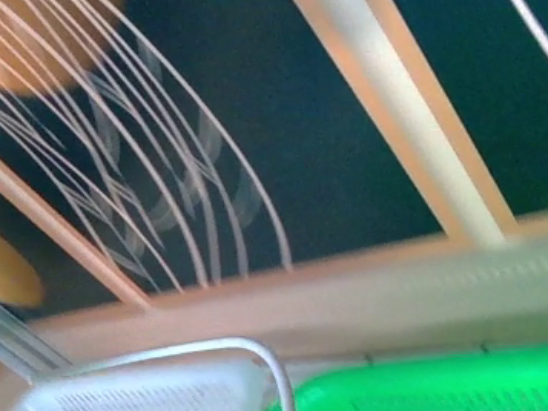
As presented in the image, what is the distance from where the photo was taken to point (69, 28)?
368 mm

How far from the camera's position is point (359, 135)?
1.128ft

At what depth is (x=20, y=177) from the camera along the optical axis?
50.2 centimetres

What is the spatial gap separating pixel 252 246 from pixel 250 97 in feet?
0.440

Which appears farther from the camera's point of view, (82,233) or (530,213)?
(82,233)

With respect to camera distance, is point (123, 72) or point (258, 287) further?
point (258, 287)

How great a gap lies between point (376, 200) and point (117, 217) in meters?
0.225

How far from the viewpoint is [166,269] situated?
52.1 centimetres

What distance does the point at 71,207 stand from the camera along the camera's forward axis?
0.506 m

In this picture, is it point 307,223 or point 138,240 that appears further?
point 138,240

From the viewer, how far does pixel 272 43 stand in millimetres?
323

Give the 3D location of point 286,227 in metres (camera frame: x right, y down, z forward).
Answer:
(0.009, 0.016, 0.423)

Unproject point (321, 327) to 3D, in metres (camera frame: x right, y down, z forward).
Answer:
(0.039, 0.100, 0.488)

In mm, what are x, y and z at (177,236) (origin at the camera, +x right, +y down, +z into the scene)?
(-76, 25, 480)

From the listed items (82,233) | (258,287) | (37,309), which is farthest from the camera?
(37,309)

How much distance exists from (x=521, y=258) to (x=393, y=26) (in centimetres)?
16.0

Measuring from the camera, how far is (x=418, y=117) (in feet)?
1.052

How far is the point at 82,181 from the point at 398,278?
252mm

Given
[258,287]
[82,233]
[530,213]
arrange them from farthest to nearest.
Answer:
1. [82,233]
2. [258,287]
3. [530,213]

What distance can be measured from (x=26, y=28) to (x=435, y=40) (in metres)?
0.245

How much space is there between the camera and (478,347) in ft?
1.396

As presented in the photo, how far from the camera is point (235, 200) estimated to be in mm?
422

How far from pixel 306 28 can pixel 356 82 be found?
3.7cm
